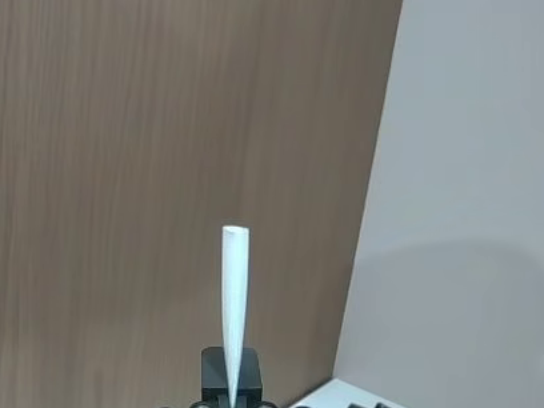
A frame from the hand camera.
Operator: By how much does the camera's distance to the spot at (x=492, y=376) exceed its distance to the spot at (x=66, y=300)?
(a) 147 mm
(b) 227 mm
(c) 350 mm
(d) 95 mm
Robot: (c)
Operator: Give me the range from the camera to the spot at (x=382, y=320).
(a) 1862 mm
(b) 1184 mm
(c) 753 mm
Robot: (c)
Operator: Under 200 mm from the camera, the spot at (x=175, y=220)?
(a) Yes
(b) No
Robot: (b)
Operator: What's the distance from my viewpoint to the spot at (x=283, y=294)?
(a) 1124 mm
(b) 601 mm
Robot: (b)
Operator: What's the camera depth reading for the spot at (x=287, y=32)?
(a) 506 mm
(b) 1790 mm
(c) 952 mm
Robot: (a)
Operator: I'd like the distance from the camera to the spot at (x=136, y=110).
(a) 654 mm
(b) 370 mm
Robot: (b)
